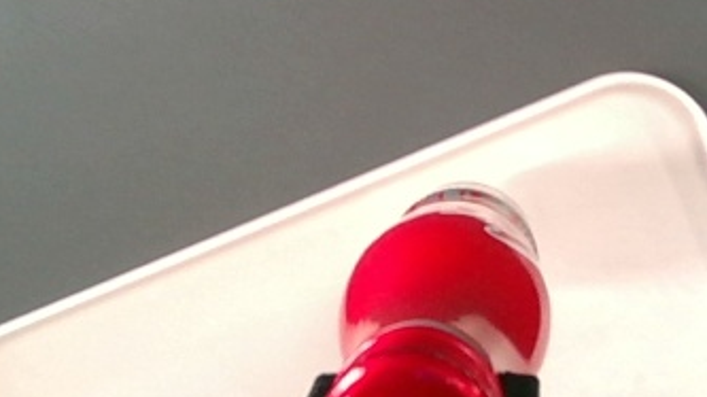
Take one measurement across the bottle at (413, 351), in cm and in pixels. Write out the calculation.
True span ≈ 3.7 cm
Edges: (340, 336), (508, 371)
Apparent span = sqrt((508 - 340)^2 + (371 - 336)^2) = 172 px
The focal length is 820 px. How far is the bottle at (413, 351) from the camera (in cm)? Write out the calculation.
Depth = focal length * true span / apparent span = 820 * 3.7 / 172 = 17.6 cm
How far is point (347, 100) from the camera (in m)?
0.35
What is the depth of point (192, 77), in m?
0.36
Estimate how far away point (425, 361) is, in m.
0.13
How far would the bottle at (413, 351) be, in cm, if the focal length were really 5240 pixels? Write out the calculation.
Depth = focal length * true span / apparent span = 5240 * 3.7 / 172 = 112.7 cm
